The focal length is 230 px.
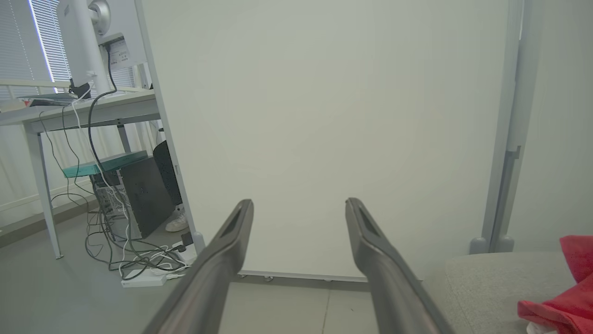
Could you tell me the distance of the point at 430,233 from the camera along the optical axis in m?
0.65

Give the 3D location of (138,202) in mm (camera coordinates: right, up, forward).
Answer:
(-907, -209, 1302)

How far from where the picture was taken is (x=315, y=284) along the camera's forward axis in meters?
0.83

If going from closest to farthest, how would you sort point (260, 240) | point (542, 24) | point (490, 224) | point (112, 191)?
point (542, 24), point (490, 224), point (260, 240), point (112, 191)

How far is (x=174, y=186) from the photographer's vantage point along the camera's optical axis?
1.33 m

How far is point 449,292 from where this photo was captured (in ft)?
1.16

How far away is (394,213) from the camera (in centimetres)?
66.0

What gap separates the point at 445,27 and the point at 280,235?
723 millimetres

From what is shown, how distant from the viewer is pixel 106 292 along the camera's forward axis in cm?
89.5

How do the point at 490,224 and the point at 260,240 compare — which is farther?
the point at 260,240

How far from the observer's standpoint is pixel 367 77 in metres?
0.57

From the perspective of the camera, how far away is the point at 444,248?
65.5 cm

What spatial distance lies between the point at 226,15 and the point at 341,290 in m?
0.93

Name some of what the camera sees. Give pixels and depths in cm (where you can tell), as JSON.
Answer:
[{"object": "computer tower", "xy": [139, 195], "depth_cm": 132.1}, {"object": "seat", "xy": [491, 287], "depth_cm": 32.3}, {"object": "clothing", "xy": [562, 296]}]

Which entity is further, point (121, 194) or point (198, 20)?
point (121, 194)

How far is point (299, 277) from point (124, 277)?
779mm

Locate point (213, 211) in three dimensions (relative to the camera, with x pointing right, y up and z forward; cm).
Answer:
(-28.4, -15.6, 79.1)

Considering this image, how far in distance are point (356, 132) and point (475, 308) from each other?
43.4 cm
